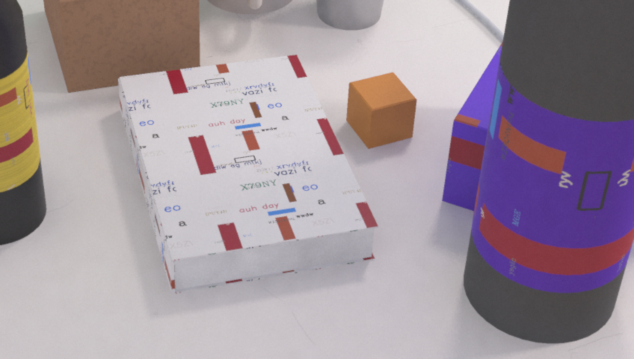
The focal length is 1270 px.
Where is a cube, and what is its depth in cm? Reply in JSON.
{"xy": [380, 110], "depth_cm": 81.2}
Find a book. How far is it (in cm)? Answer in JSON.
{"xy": [242, 173], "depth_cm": 76.4}
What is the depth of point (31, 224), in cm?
75.1
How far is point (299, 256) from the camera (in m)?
0.73
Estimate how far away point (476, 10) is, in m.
0.95
